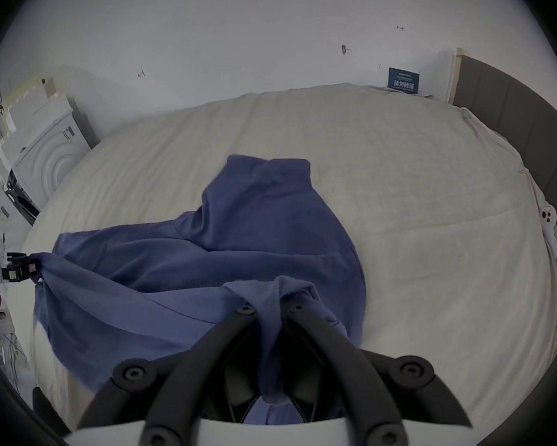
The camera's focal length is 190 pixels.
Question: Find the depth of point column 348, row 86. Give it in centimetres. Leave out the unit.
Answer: 61.8

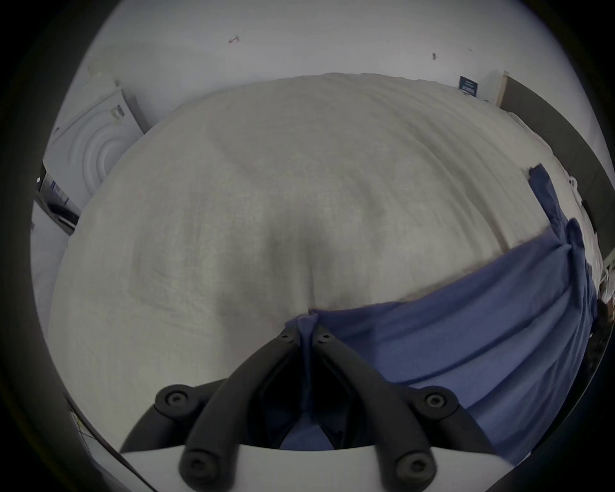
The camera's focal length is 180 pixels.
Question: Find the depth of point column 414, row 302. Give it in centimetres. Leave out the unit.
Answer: 9.8

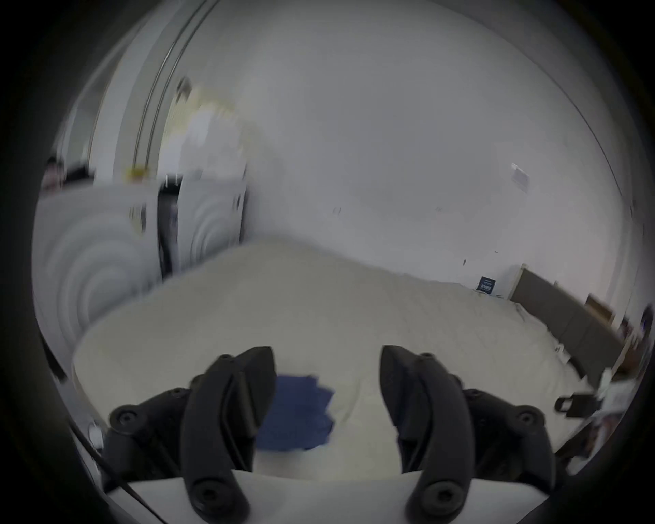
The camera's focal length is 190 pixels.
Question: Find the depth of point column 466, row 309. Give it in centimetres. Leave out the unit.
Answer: 85.2

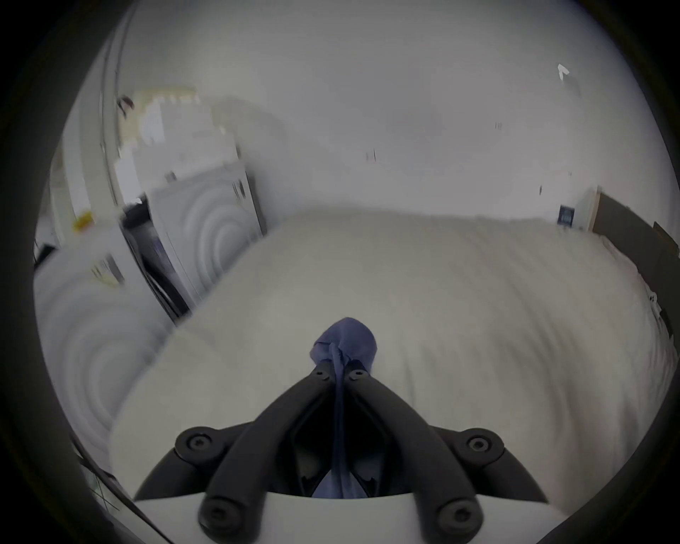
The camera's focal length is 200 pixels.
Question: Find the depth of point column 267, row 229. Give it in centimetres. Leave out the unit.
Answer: 115.9

